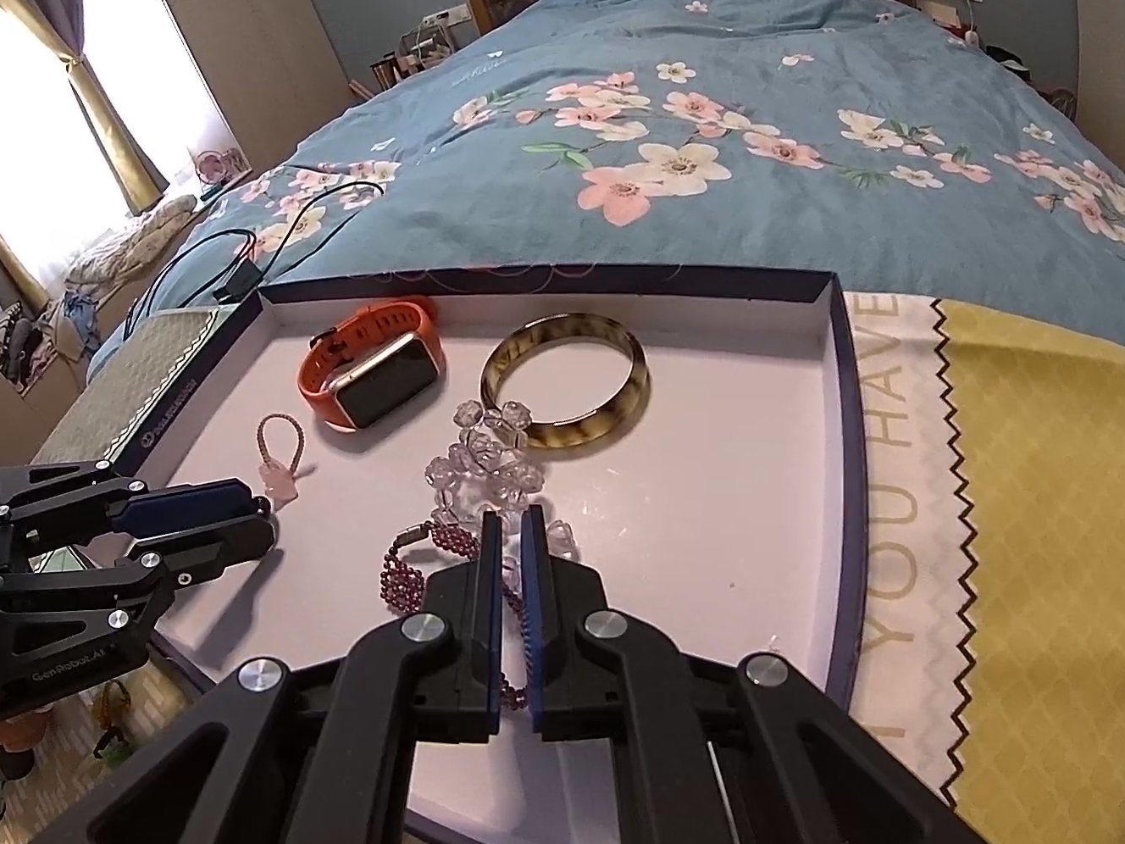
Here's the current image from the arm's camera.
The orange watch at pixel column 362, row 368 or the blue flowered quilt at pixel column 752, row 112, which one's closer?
the orange watch

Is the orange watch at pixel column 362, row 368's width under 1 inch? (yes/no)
no

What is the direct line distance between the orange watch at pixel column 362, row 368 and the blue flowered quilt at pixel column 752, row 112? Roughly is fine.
0.62 meters

